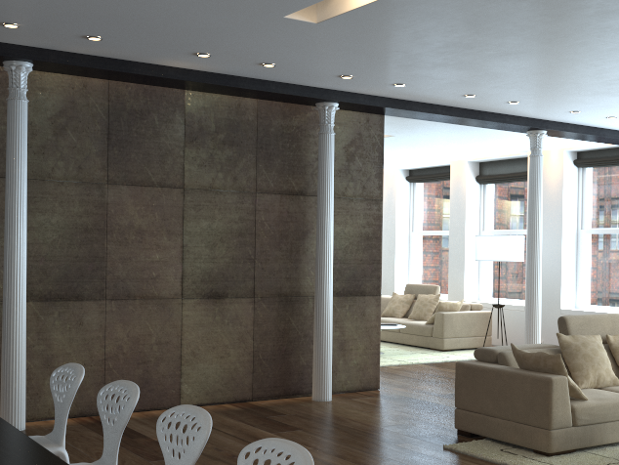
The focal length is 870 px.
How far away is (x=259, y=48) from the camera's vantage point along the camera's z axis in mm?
6671

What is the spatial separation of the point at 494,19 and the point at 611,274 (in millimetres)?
7561

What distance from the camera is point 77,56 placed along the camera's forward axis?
695 centimetres

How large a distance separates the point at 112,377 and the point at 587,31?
4738 mm

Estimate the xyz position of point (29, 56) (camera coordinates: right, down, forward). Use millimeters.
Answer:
(-2161, -1360, 6744)

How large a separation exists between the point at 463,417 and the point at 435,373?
11.9 feet

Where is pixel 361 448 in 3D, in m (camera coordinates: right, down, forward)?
(0.39, 1.60, 6.35)

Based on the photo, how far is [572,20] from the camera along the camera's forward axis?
5.71 meters

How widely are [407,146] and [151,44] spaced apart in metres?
6.48

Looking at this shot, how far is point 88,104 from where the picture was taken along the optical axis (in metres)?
7.43

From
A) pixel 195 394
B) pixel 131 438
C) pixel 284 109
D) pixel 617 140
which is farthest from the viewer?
pixel 617 140

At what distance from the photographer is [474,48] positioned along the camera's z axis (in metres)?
6.54

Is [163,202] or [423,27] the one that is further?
[163,202]

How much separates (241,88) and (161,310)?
83.1 inches

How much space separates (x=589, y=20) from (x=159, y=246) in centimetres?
408

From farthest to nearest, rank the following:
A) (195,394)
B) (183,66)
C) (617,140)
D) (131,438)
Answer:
(617,140) > (195,394) > (183,66) > (131,438)

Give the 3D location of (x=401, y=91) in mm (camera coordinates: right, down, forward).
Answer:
(882, -1346, 8315)

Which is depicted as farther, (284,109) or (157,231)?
(284,109)

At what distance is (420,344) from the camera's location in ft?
42.7

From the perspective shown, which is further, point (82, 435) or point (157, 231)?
point (157, 231)

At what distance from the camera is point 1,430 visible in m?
3.36

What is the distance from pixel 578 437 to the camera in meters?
6.25

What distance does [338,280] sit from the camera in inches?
348
